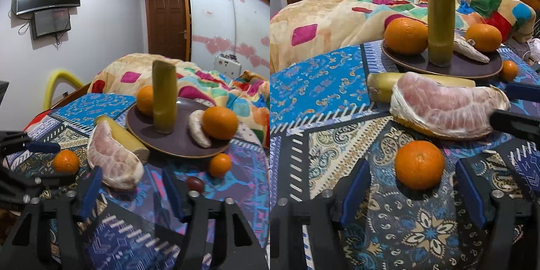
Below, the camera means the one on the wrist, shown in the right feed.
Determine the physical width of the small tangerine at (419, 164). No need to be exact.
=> approximately 35 millimetres
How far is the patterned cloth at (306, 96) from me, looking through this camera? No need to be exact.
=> approximately 182 millimetres
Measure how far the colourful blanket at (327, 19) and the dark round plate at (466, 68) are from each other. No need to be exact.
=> approximately 486 millimetres
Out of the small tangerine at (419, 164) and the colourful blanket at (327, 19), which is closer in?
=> the small tangerine
